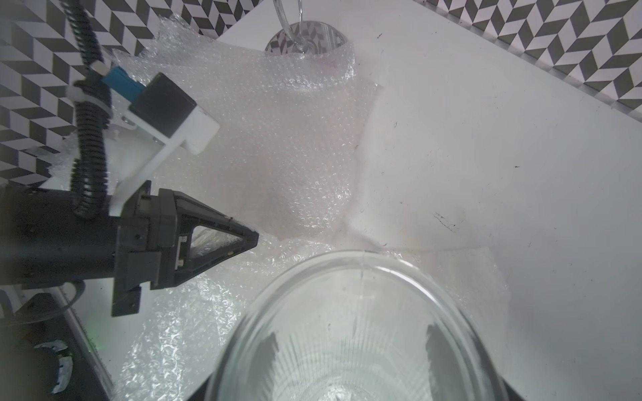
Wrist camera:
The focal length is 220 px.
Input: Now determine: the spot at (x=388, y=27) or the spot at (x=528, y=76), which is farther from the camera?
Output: spot at (x=388, y=27)
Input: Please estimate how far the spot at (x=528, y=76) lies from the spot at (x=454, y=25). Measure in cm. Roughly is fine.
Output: 15
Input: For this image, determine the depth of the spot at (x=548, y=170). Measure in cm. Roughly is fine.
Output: 31
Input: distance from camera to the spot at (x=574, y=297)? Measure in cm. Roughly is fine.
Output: 25
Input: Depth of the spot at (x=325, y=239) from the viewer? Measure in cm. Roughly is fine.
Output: 29
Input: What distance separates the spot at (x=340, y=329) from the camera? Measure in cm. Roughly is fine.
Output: 11
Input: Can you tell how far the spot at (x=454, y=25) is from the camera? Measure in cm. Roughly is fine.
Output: 41
